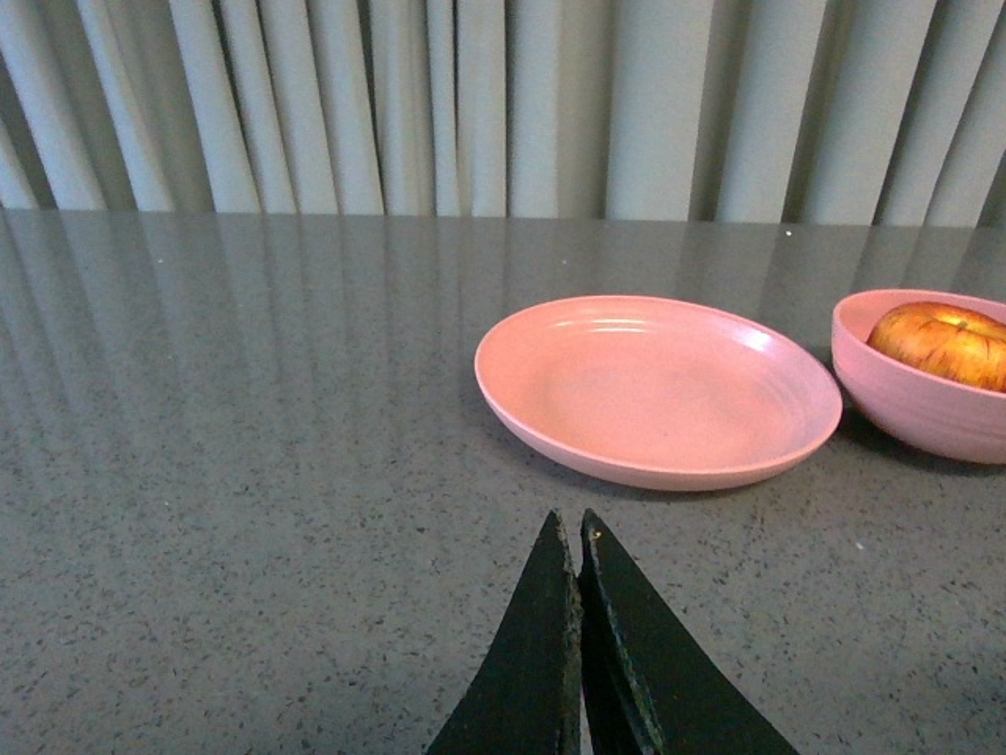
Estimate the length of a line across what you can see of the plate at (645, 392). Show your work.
Actual span ≈ 18.5 cm
Edges: (475, 370), (840, 416)
Span in pixels = sqrt((840 - 475)^2 + (416 - 370)^2) = 368 px
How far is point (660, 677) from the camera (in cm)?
6.6
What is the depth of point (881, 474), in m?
0.32
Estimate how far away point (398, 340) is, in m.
0.43
